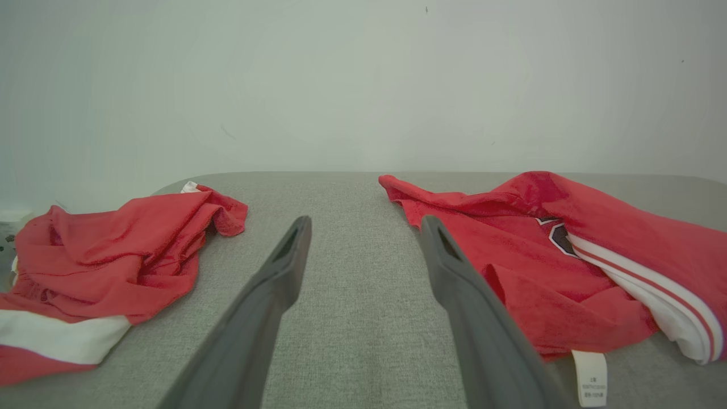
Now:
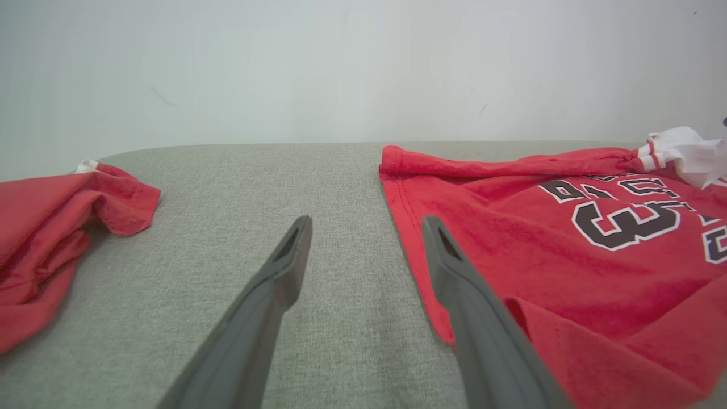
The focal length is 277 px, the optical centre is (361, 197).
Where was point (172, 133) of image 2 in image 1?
[231, 160]
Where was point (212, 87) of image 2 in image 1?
[268, 125]
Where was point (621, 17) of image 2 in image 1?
[614, 67]
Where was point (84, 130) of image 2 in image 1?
[160, 156]
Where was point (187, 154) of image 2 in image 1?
[255, 179]
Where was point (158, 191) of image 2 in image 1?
[246, 206]
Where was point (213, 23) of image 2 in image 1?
[273, 76]
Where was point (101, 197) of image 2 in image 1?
[220, 209]
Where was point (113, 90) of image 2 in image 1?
[189, 125]
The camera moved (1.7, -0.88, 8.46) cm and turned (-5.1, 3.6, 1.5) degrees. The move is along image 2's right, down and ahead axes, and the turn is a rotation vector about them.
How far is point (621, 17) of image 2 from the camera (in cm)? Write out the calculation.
In image 1: (614, 67)
Lens distortion: too large to triangulate
Estimated depth ~ 44.3 cm
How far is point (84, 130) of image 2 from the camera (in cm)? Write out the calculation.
In image 1: (160, 156)
Lens distortion: too large to triangulate
Estimated depth ~ 46.9 cm
